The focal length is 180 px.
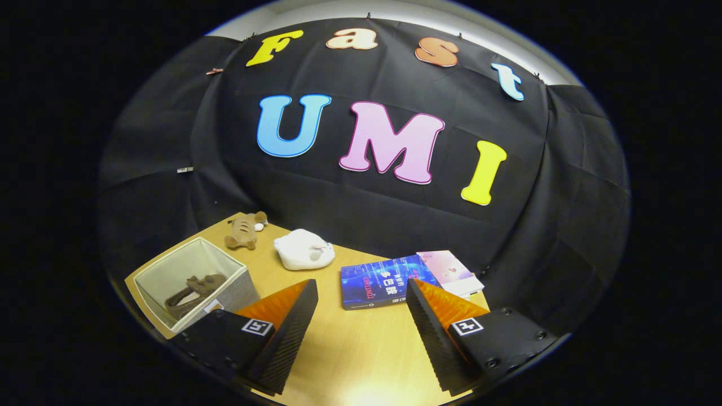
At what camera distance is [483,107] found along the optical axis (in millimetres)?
561

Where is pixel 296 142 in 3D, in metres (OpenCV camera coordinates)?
(-0.288, -0.322, 0.682)

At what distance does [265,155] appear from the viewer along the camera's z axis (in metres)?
0.718

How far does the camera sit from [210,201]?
31.74 inches

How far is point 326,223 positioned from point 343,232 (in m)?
0.088

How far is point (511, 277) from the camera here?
0.706 m

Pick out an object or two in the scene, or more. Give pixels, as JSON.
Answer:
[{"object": "bench", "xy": [350, 349]}, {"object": "open storage box", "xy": [192, 282]}]

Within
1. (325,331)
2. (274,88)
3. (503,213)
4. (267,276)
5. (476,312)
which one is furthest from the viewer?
(503,213)

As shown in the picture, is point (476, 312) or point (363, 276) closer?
point (476, 312)

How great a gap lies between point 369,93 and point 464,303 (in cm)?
77.8

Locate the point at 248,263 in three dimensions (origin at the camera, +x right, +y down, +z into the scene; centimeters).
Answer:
(-38.3, 20.0, 49.3)

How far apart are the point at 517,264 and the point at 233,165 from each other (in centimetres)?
160.9

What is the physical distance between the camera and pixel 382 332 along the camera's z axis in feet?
1.174

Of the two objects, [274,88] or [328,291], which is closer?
[328,291]

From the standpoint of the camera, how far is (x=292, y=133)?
67.2 centimetres

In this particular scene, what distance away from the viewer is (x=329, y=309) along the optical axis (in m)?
0.410

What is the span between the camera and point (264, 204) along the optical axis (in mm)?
821

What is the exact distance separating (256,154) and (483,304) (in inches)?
45.57
